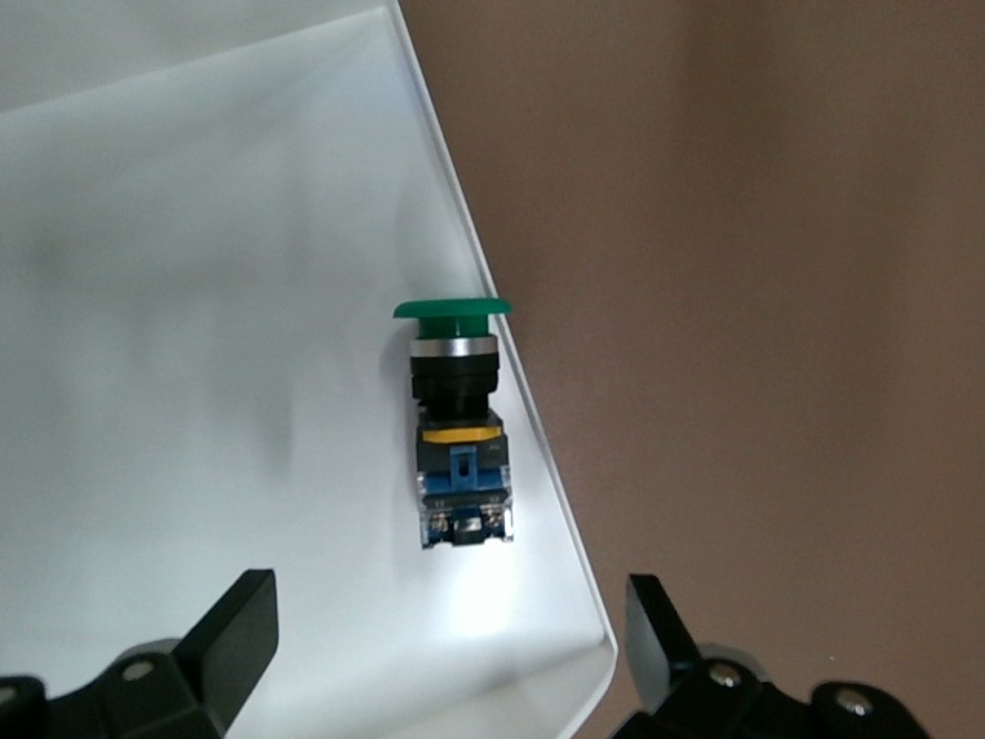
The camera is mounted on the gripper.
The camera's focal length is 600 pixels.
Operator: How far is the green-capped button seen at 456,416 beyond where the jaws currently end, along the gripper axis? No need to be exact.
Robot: Around 3 cm to go.
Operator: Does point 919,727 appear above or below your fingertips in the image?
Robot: Point 919,727 appears below the fingertips in the image.
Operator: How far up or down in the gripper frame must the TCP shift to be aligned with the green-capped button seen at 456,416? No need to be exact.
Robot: Move the gripper 4 cm up.
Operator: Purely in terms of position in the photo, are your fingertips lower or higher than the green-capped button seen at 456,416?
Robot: The fingertips are lower in the photo.
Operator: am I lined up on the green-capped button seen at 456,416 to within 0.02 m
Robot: no
